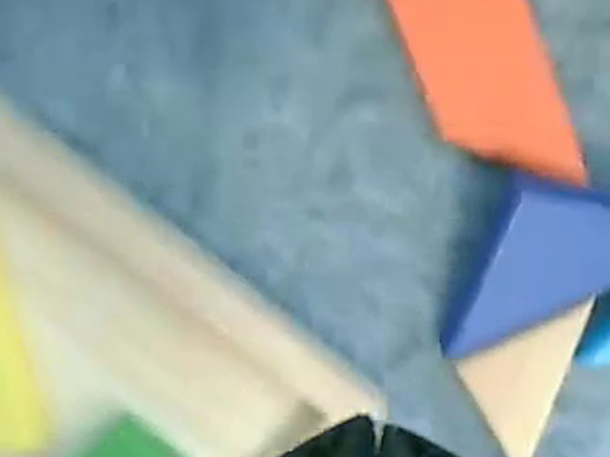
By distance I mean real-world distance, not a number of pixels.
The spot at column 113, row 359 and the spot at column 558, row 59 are 12 cm apart.
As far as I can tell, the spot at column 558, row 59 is 18 cm from the camera.
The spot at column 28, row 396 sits 21 cm from the camera.
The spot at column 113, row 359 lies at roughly 21 cm from the camera.
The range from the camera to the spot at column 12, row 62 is 20 cm.
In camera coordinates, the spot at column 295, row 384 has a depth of 20 cm.
